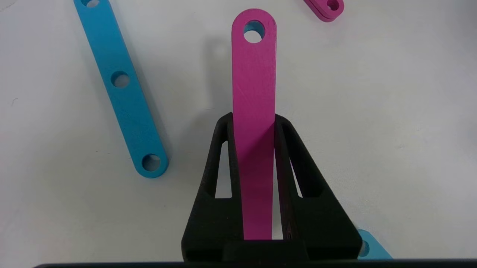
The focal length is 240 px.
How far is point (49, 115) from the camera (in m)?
0.138
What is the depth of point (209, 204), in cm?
7.7
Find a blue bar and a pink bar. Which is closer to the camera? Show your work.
Blue bar: at (123, 86), depth ≈ 14.3 cm
Pink bar: at (253, 92), depth ≈ 10.9 cm
Comparison: 10.9 < 14.3
Closer to the camera: pink bar
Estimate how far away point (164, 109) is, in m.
0.148
